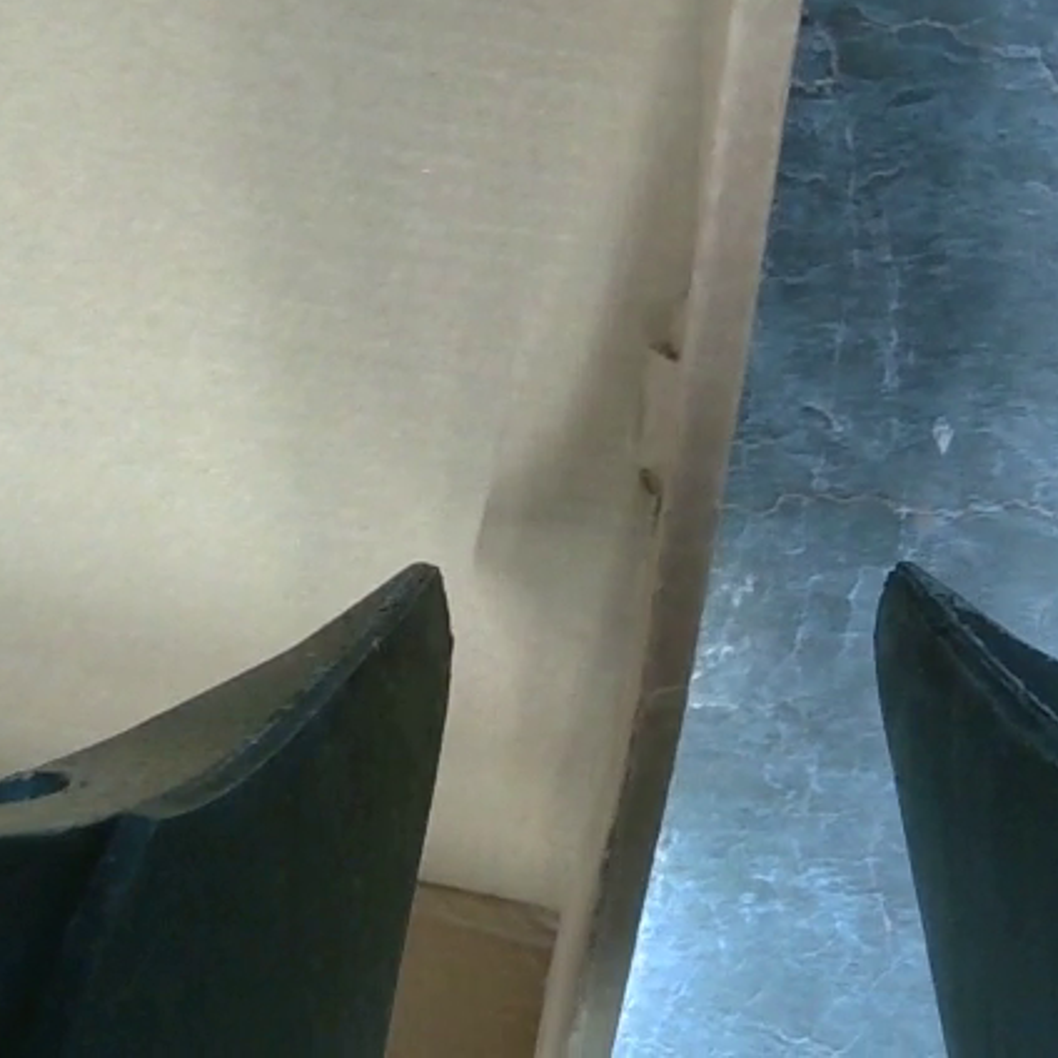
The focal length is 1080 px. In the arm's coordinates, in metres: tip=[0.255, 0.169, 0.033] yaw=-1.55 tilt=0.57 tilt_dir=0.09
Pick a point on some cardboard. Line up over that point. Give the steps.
Cardboard: at (198, 190)
Going straight down, the gripper lands at: (669, 532)
Error right in the picture ≈ -0.066 m
Error up in the picture ≈ 0.052 m
Picture right, in the arm's axes = (cos(yaw), sin(yaw)) = (cos(-1.55), sin(-1.55)) = (0.021, -1.000)
Picture up, in the arm's axes = (-sin(yaw), cos(yaw)) = (1.000, 0.021)
Move = error right · picture right + error up · picture up = -0.066 · (0.021, -1.000) + 0.052 · (1.000, 0.021) = (0.051, 0.067) m
Target = tip + move = (0.255, 0.169) + (0.051, 0.067) = (0.306, 0.236) m
Length of the move = √(0.051² + 0.067²) = 0.084 m
Lined up already (within 0.02 m)? 0.084 ≥ 0.02, so no
